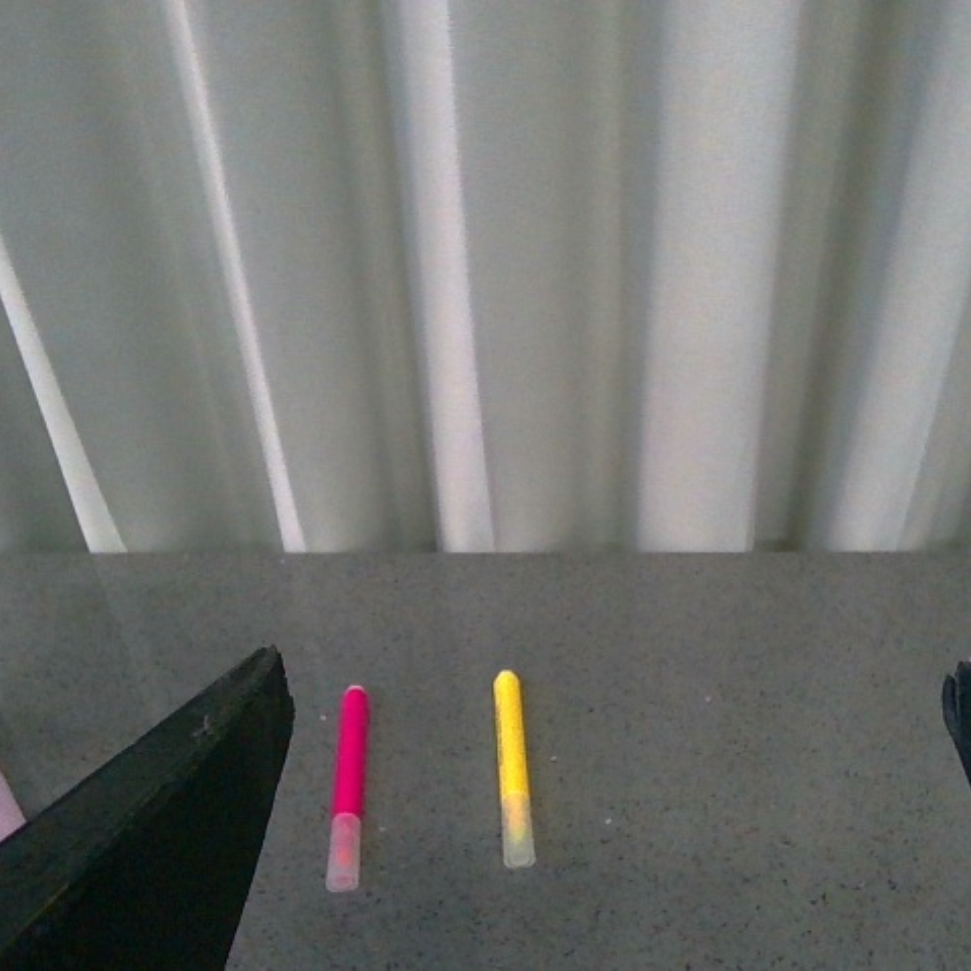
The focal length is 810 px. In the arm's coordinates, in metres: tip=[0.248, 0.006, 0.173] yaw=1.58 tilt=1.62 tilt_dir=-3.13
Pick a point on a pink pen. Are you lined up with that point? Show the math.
Pink pen: pixel (348, 783)
Spot straight below the gripper: below the picture
Error right in the picture ~ -0.121 m
Error up in the picture ~ 0.235 m
Picture right, in the arm's axes = (cos(yaw), sin(yaw)) = (cos(1.58), sin(1.58)) = (-0.009, 1.000)
Picture up, in the arm's axes = (-sin(yaw), cos(yaw)) = (-1.000, -0.009)
Move = error right * picture right + error up * picture up = -0.121 * (-0.009, 1.000) + 0.235 * (-1.000, -0.009) = (-0.234, -0.123) m
New position = tip + move = (0.248, 0.006) + (-0.234, -0.123) = (0.014, -0.117) m
Length of the move = sqrt((-0.234)**2 + (-0.123)**2) = 0.264 m
Lined up (within 0.02 m)? 0.264 >= 0.02, so no
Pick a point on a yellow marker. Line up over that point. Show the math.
Yellow marker: pixel (510, 739)
Spot straight below the gripper: below the picture
Error right in the picture ~ -0.035 m
Error up in the picture ~ 0.268 m
Picture right, in the arm's axes = (cos(yaw), sin(yaw)) = (cos(1.58), sin(1.58)) = (-0.009, 1.000)
Picture up, in the arm's axes = (-sin(yaw), cos(yaw)) = (-1.000, -0.009)
Move = error right * picture right + error up * picture up = -0.035 * (-0.009, 1.000) + 0.268 * (-1.000, -0.009) = (-0.268, -0.037) m
New position = tip + move = (0.248, 0.006) + (-0.268, -0.037) = (-0.020, -0.031) m
Length of the move = sqrt((-0.268)**2 + (-0.037)**2) = 0.271 m
Lined up before the move (within 0.02 m)? 0.271 >= 0.02, so no
